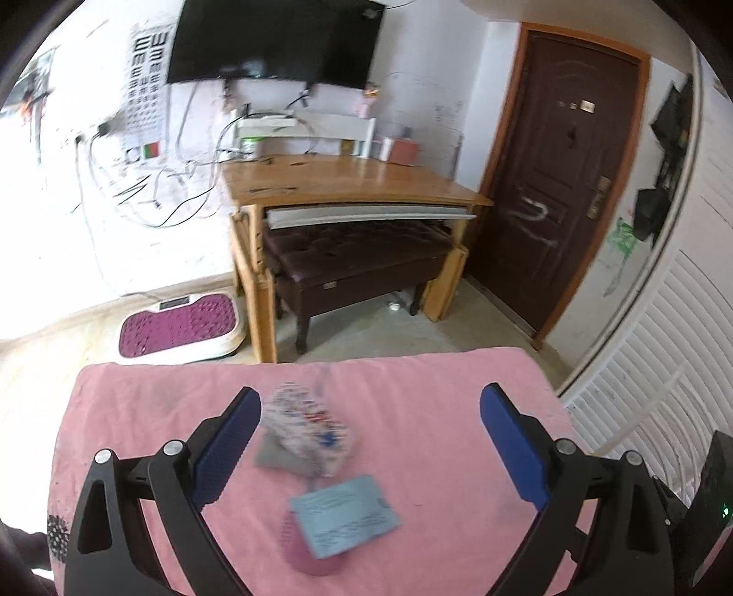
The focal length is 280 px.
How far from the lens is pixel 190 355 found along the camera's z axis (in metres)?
1.008

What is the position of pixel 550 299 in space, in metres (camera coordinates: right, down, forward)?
(1.144, -0.083, 1.491)

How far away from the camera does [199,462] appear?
0.061m

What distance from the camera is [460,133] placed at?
1.638 m

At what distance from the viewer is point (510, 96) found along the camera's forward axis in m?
1.214

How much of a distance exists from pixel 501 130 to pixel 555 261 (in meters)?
0.904

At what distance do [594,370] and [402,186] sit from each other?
1039 mm

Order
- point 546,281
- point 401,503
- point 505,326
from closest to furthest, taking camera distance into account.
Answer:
point 401,503 < point 546,281 < point 505,326

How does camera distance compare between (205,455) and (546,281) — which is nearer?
(205,455)

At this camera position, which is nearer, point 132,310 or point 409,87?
point 132,310

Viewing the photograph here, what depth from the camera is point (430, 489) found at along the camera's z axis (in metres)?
0.199

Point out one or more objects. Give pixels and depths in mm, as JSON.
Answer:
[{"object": "light blue packet", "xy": [345, 515], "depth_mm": 163}, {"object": "brown door", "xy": [558, 173], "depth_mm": 1230}, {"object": "purple floor mat", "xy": [179, 328], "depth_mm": 1039}, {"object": "dark padded bench", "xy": [361, 262], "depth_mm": 1033}, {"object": "white printed wrapper", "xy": [308, 423], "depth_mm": 203}, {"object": "wooden desk", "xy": [352, 182], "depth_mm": 949}]

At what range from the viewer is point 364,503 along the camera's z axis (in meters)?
0.178

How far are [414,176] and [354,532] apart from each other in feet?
4.638

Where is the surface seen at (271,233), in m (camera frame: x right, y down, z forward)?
(-0.395, -0.324, 1.071)

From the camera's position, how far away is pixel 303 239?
1055 millimetres

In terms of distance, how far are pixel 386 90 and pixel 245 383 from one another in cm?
163.3

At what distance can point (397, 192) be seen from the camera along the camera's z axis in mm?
963
